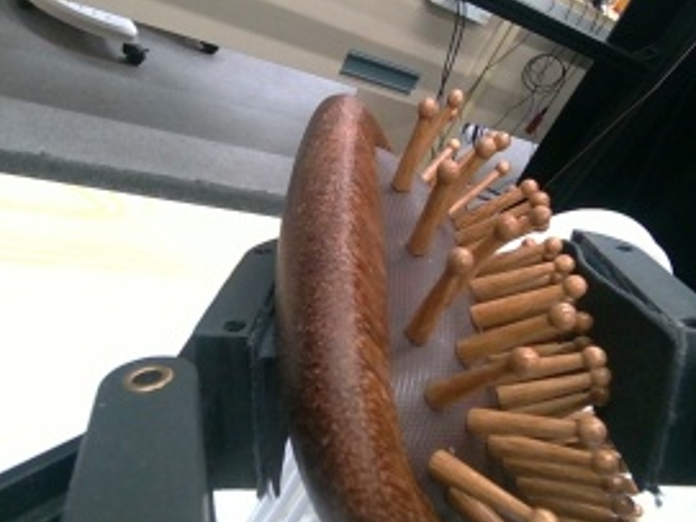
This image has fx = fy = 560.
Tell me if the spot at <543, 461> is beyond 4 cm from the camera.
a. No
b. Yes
b. Yes
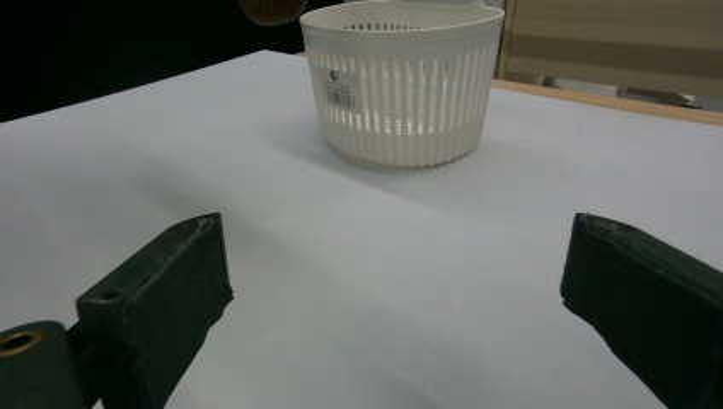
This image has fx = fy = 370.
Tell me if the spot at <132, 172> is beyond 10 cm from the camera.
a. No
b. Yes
b. Yes
